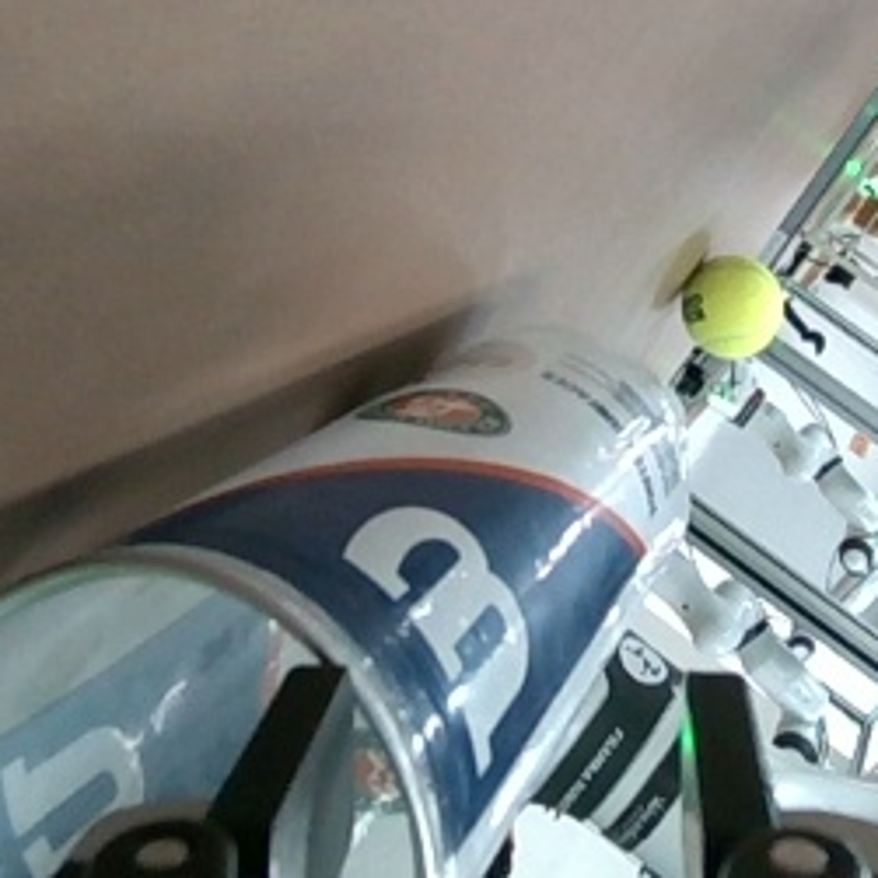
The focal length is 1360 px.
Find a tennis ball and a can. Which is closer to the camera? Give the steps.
Tennis ball: pixel (736, 299), depth ≈ 88.0 cm
Can: pixel (456, 543), depth ≈ 18.8 cm
Depths: 18.8 < 88.0
Answer: can
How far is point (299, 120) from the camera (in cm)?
16.4
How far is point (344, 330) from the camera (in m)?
0.240
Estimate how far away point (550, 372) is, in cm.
25.4
